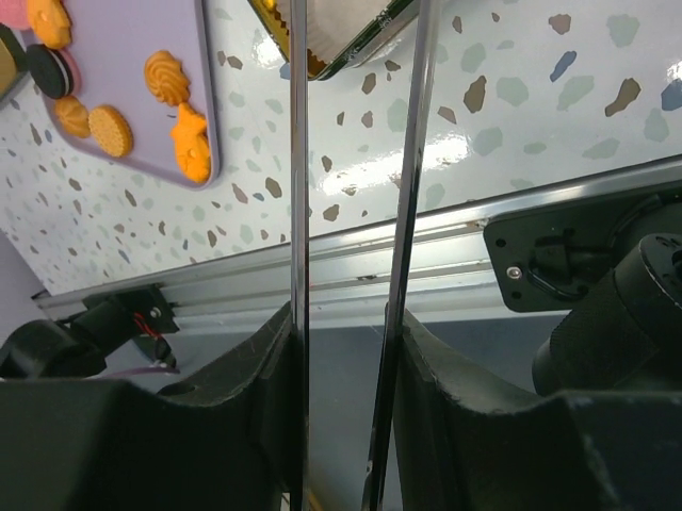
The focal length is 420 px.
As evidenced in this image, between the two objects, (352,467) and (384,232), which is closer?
(384,232)

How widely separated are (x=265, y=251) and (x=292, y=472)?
0.30 meters

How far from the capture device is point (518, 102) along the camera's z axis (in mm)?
232

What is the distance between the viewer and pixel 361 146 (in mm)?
292

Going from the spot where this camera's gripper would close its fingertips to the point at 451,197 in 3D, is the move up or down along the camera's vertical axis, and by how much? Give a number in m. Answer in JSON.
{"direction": "up", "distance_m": 0.061}

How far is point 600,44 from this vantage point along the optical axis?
7.98 inches

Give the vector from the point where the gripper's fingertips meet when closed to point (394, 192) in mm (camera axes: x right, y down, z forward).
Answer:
(33, -67, 148)

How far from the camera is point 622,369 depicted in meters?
0.13

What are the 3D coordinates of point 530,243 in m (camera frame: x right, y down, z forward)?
(0.113, -0.012, 0.262)

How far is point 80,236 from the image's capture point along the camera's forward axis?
1.801 feet

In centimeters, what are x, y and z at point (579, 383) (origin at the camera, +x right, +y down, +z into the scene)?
(8.7, 4.6, 15.7)

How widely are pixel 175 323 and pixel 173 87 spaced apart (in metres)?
0.31

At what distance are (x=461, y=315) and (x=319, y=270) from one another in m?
0.13

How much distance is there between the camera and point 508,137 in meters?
0.24

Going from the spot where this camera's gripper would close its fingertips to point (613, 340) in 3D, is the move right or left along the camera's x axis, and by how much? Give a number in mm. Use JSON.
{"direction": "right", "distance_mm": 88}

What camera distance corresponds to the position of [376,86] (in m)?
0.27

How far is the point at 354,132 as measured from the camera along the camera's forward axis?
0.29 meters

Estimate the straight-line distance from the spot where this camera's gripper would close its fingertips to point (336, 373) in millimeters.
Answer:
293

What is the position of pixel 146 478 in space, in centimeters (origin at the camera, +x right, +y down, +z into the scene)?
(-1.8, 1.9, 3.7)

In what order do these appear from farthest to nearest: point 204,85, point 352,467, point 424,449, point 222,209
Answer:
1. point 352,467
2. point 222,209
3. point 204,85
4. point 424,449

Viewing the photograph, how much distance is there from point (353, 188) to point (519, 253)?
0.12m

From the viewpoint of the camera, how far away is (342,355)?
16.06 inches

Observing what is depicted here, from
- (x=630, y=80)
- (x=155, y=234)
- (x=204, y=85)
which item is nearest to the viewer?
(x=630, y=80)

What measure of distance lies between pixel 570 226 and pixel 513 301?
6.6 centimetres

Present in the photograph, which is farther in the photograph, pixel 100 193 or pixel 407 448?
pixel 100 193

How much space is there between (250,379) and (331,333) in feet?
1.06

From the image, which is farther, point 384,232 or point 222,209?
point 222,209
